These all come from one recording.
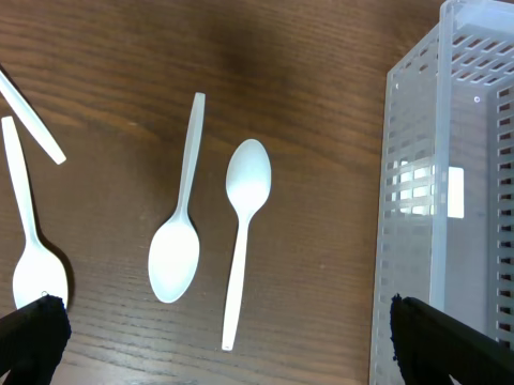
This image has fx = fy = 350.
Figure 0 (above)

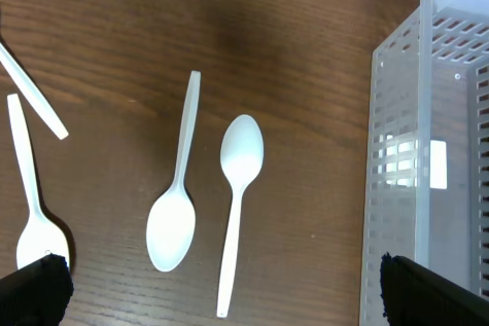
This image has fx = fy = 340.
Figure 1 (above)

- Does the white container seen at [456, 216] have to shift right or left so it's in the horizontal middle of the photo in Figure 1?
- Left.
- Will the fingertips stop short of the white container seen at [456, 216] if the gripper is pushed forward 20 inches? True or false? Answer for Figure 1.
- False.
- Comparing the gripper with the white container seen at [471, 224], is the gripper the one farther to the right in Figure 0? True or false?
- False.
